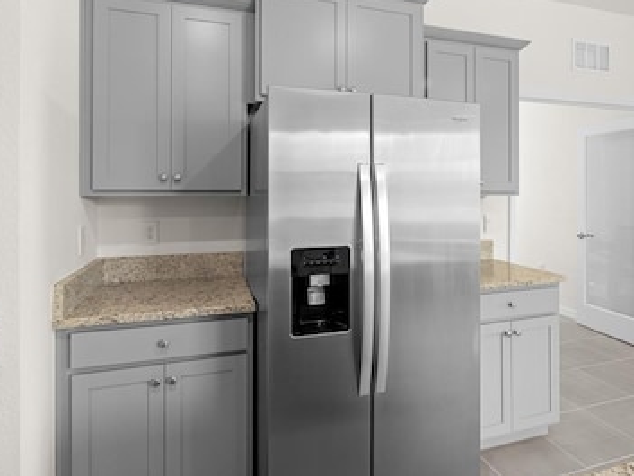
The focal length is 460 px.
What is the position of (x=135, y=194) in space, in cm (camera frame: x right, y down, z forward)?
(-84, -21, 220)

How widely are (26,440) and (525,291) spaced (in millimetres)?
2306

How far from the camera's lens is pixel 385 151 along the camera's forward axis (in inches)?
70.9

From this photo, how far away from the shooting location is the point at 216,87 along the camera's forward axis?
2.25 m

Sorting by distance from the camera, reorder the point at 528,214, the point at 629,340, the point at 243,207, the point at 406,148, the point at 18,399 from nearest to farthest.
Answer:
1. the point at 18,399
2. the point at 406,148
3. the point at 243,207
4. the point at 629,340
5. the point at 528,214

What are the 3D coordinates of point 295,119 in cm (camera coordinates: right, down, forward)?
(-7, -45, 170)

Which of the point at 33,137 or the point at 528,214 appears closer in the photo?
the point at 33,137

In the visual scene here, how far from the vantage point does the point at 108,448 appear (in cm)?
190

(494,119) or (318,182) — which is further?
(494,119)

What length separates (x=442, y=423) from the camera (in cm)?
198

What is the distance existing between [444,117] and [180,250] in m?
1.60

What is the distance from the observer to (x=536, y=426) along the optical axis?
265 cm

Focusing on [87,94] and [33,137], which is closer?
[33,137]

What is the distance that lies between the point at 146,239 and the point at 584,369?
3.47 meters

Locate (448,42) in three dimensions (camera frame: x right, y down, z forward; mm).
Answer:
(803, -1195, 2663)

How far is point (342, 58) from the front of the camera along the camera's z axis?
91.2 inches

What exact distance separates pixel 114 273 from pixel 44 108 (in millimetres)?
1062

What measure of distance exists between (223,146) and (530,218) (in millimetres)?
4611

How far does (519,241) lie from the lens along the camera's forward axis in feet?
19.2

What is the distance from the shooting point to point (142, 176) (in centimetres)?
221

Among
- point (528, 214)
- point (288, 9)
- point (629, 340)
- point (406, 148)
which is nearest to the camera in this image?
point (406, 148)

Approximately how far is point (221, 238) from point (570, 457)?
7.46 ft

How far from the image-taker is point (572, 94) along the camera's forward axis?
3406 millimetres
